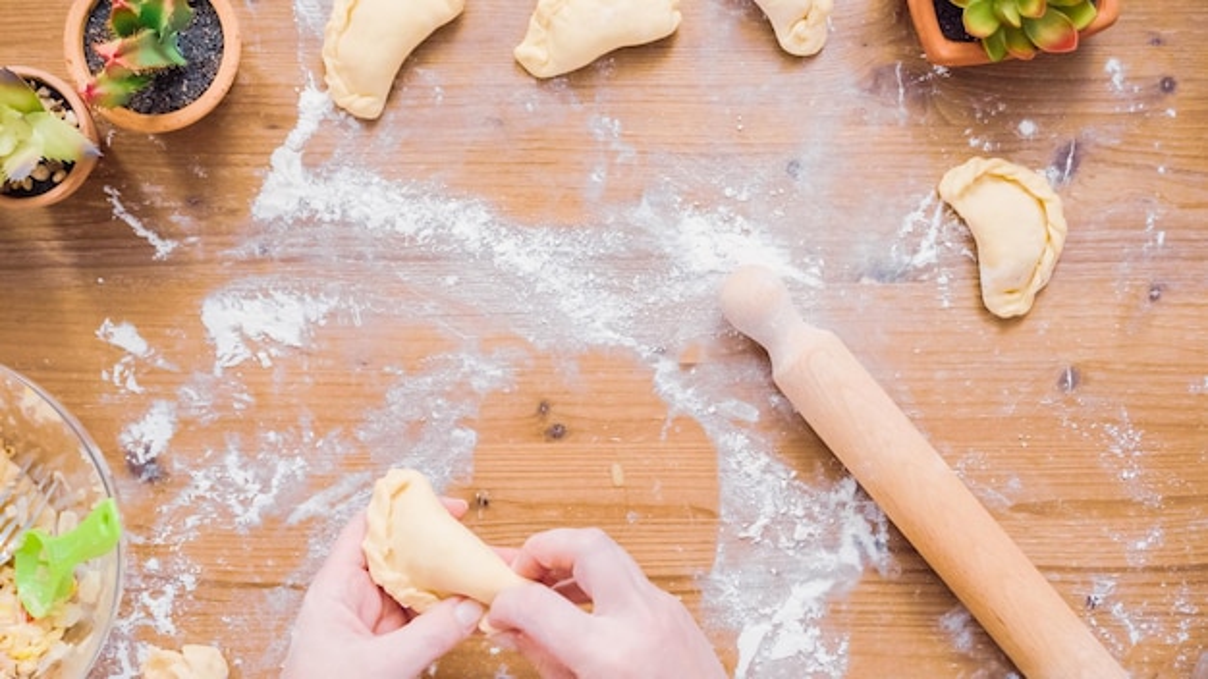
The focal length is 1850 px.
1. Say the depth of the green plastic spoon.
Around 3.7 feet.
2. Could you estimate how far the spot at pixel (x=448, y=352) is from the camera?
About 4.1 feet from the camera.
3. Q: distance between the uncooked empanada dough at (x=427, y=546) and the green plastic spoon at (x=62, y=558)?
About 0.7 feet, straight-line.
